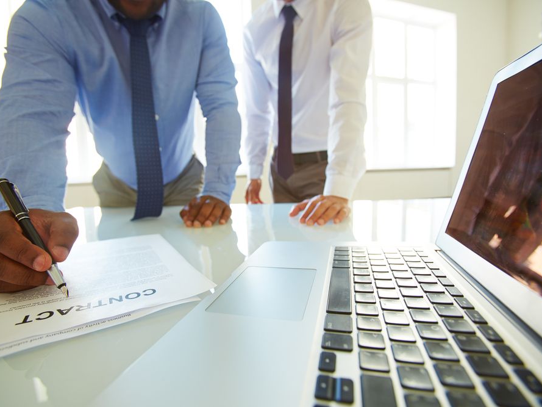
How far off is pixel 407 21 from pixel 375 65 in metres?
0.89

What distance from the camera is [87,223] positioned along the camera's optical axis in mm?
796

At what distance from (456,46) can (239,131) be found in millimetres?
4847

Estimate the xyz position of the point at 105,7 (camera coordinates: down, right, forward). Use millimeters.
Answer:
(-598, -505, 847)

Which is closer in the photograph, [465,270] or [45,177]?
[465,270]

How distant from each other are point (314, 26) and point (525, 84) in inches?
44.9

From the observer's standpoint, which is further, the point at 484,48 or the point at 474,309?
the point at 484,48

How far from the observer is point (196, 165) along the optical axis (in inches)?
50.5

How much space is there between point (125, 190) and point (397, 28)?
4.96 metres

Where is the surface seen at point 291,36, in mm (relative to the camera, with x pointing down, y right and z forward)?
(-715, 84, 1220)

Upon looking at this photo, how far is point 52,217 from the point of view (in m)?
0.44

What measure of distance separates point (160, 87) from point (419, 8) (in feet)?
15.4

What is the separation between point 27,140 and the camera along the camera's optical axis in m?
0.60

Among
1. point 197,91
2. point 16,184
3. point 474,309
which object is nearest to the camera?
point 474,309

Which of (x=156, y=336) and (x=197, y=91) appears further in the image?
(x=197, y=91)

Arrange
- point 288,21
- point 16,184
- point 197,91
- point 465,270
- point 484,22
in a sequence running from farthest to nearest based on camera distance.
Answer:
point 484,22 > point 288,21 > point 197,91 > point 16,184 > point 465,270

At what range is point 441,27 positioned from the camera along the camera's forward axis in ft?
15.0

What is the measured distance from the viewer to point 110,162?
110 centimetres

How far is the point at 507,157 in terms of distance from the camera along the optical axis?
0.33 m

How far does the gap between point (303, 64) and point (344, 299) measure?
4.17ft

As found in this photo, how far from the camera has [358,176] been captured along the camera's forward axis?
1010mm

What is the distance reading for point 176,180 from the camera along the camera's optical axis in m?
1.22

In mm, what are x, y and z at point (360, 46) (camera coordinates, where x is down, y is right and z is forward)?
(-607, 344, 1111)
